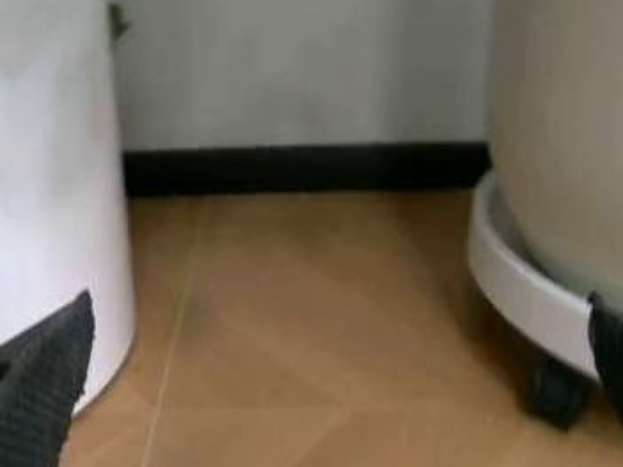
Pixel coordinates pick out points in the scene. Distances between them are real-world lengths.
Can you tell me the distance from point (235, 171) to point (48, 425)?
88.3cm

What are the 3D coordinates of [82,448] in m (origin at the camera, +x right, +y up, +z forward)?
(-0.222, -0.156, 0.534)

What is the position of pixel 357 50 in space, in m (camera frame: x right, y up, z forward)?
(0.069, 0.209, 0.923)

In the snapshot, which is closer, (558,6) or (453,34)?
(558,6)

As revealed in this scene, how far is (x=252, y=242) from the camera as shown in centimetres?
83.8

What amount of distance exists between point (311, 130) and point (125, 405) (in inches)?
19.48

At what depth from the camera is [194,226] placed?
2.877 ft

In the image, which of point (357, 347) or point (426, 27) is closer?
point (357, 347)

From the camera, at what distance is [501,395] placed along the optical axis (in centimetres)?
59.5

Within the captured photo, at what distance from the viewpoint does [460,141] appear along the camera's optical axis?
966 mm

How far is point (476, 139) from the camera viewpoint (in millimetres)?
964

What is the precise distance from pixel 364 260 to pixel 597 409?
12.76 inches

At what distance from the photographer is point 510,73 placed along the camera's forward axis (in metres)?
0.571

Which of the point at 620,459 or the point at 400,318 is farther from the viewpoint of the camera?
the point at 400,318

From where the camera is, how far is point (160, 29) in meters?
0.901

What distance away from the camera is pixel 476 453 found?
53.6 centimetres

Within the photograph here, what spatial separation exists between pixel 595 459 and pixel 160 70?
72.2cm
